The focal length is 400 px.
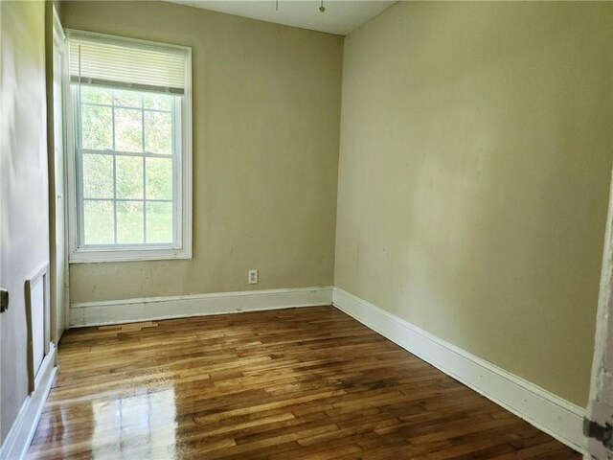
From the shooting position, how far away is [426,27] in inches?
108

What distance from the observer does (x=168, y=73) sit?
10.8 ft

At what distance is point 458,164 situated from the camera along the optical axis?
2.51m

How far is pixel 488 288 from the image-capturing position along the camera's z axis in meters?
2.29

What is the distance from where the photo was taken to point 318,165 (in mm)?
3850

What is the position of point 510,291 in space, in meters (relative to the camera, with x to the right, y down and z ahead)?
(1.12, 0.34, 2.16)

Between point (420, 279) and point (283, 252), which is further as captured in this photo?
point (283, 252)

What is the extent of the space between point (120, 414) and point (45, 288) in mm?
799

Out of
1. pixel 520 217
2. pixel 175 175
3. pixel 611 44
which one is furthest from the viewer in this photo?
pixel 175 175

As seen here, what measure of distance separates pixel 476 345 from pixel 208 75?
2.92 metres

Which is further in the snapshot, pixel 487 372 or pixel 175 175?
pixel 175 175

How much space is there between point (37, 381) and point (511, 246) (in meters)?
2.55

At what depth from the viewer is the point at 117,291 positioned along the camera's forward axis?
3.28m

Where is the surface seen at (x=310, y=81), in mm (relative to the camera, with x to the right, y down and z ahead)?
(41, -1396, 3736)

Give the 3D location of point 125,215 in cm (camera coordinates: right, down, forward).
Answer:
(-150, -12, 329)

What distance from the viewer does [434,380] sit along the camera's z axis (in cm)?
247

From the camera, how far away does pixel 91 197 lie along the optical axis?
10.4 feet

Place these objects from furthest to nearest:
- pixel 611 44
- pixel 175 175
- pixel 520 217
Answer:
pixel 175 175 > pixel 520 217 > pixel 611 44

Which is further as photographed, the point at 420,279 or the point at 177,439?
the point at 420,279

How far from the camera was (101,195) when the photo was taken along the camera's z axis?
10.5 feet

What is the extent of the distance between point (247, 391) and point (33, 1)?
225 cm

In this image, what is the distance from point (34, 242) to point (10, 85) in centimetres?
77

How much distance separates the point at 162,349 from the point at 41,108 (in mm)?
1687
